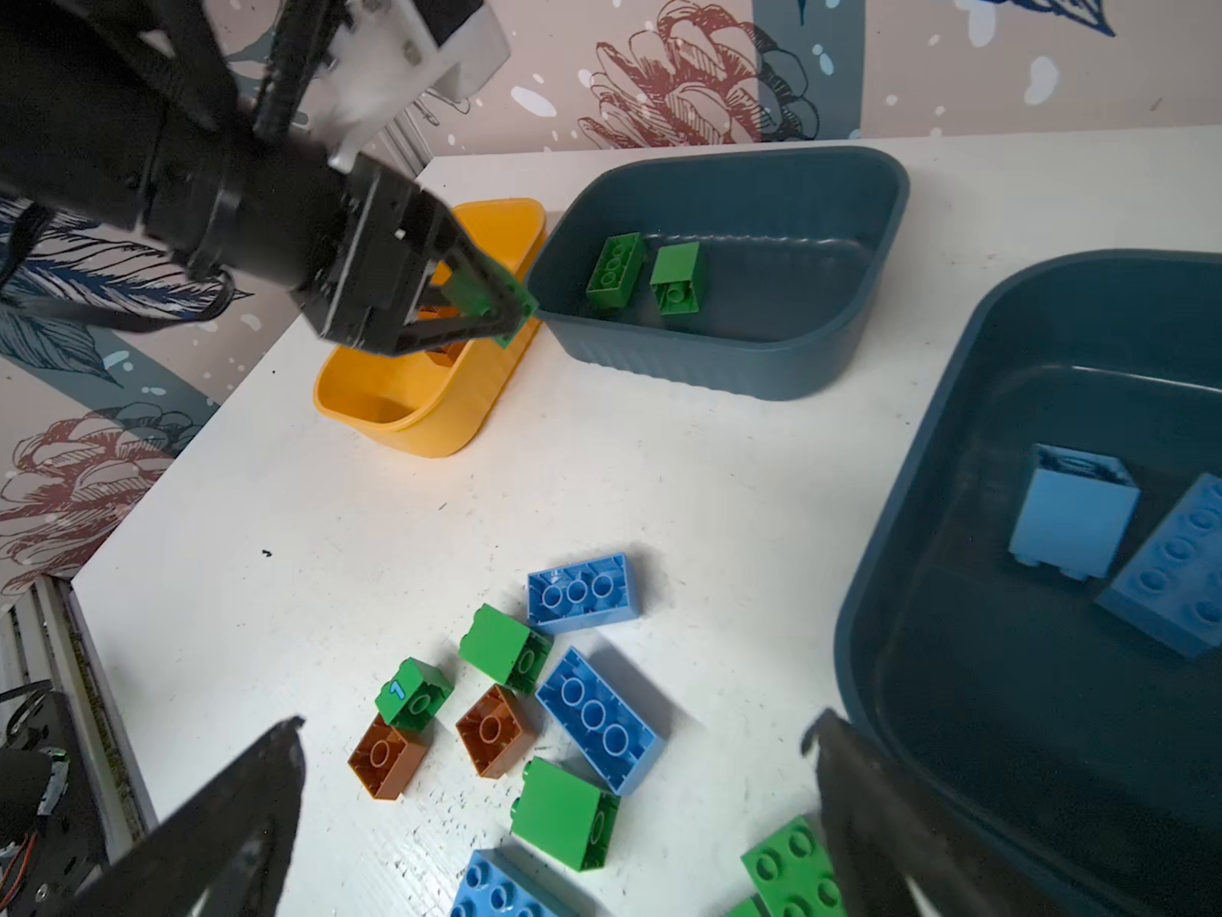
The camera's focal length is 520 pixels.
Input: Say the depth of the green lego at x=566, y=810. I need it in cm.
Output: 24.0 centimetres
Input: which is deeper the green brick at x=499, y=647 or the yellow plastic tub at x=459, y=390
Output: The yellow plastic tub
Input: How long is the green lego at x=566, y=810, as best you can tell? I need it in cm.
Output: 4.8 centimetres
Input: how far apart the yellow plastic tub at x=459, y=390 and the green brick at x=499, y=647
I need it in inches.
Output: 7.3 inches
